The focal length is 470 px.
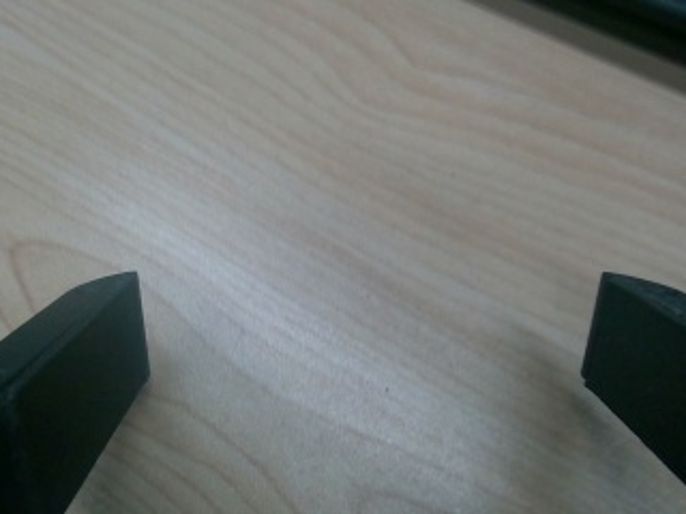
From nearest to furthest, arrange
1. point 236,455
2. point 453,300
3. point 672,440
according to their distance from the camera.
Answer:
point 672,440 < point 236,455 < point 453,300

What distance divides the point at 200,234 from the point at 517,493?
108 millimetres

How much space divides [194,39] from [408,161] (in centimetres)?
9.7

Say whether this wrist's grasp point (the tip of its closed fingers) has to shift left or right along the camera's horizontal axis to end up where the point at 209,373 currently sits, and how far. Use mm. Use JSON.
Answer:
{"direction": "left", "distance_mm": 38}

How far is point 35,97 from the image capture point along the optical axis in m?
0.160

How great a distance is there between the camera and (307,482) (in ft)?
0.360

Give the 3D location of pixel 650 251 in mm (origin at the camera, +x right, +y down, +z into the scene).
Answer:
(93, -2, 145)

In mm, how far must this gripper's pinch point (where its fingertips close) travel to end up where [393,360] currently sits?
25

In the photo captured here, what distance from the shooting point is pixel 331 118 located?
16.3cm

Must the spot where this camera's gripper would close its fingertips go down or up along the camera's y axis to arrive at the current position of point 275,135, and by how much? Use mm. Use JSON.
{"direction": "up", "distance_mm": 48}

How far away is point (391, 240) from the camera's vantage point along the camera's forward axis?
14.0cm

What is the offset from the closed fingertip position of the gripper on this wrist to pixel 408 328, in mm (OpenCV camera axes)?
(14, 13, 15)

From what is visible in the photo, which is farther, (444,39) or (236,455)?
(444,39)

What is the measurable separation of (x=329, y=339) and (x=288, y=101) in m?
0.089

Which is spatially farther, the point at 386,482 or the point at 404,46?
the point at 404,46

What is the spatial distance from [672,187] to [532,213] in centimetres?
5.0

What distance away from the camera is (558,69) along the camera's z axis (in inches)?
6.94

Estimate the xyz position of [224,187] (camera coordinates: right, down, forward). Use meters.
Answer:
(-0.038, -0.022, 0.146)

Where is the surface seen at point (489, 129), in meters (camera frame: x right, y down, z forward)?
(0.051, -0.045, 0.165)

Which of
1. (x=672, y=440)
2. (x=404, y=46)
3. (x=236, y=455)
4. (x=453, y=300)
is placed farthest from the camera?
(x=404, y=46)

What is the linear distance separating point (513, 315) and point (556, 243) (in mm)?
30

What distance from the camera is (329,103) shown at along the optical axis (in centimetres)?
16.6

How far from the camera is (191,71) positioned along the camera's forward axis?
16.9 cm

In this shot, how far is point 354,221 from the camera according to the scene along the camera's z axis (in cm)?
14.3

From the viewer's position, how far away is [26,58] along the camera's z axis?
0.169 m

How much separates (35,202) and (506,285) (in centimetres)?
14.4

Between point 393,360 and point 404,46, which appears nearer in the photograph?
point 393,360
